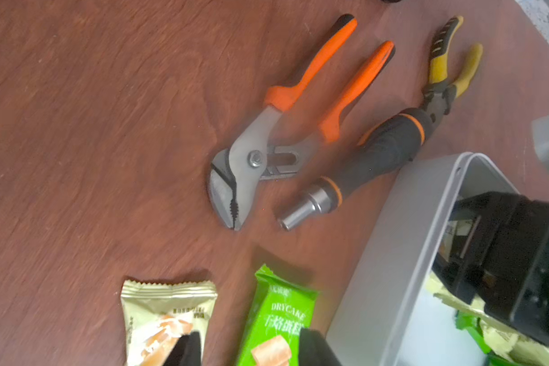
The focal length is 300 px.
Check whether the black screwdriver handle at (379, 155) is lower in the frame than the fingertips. No.
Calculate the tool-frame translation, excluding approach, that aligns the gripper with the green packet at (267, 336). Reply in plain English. In the end effector's frame, pointing the fingers straight at the green packet at (267, 336) calls for a shift of 0.01 m to the right and 0.08 m down.
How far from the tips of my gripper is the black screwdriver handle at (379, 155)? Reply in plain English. The distance from the fingertips to the black screwdriver handle at (379, 155) is 0.17 m.
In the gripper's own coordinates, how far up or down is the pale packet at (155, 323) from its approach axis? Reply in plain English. The TCP, moving up or down in the gripper's frame to center on the pale packet at (155, 323), needs to go 0.06 m down.
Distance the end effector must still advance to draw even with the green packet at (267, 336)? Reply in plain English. The along-axis distance from the fingertips to the green packet at (267, 336) works out to 0.06 m.
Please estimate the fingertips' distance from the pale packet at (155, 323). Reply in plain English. From the fingertips, the distance to the pale packet at (155, 323) comes to 0.09 m.
